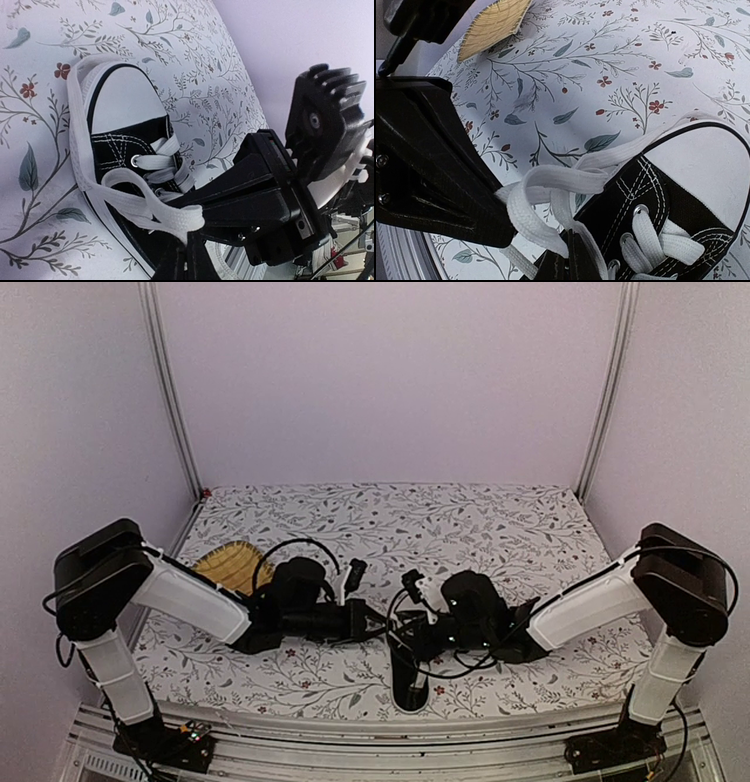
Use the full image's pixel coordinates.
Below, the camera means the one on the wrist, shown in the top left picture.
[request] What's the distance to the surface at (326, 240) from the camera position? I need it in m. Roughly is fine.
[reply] 0.09 m, roughly.
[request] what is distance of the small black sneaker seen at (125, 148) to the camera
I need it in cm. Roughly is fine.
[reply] Roughly 13 cm.
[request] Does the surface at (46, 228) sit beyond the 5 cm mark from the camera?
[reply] yes
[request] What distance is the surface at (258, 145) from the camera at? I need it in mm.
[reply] It's about 134 mm away.
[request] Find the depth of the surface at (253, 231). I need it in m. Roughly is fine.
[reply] Depth: 0.12 m.
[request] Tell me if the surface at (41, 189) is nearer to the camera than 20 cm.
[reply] yes
